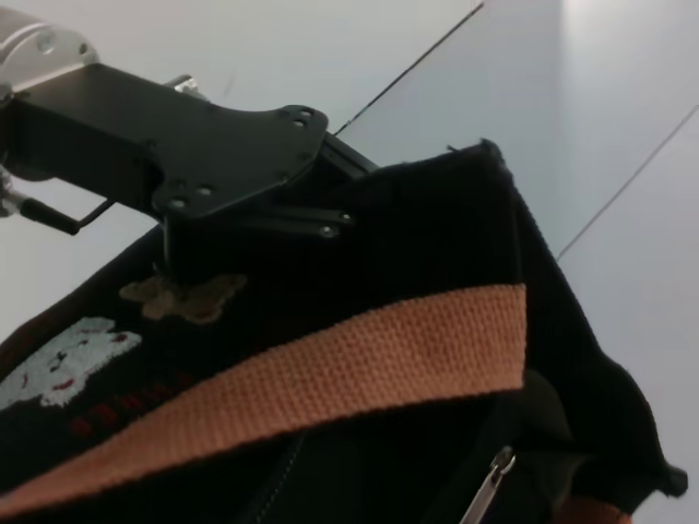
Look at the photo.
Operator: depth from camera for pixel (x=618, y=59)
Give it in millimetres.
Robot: 881 mm
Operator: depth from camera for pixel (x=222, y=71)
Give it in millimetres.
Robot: 772 mm
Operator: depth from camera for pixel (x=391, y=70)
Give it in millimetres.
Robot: 924 mm
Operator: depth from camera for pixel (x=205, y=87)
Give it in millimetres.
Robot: 765 mm
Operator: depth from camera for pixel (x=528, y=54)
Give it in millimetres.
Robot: 907 mm
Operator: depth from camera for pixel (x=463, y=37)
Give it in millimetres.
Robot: 926 mm
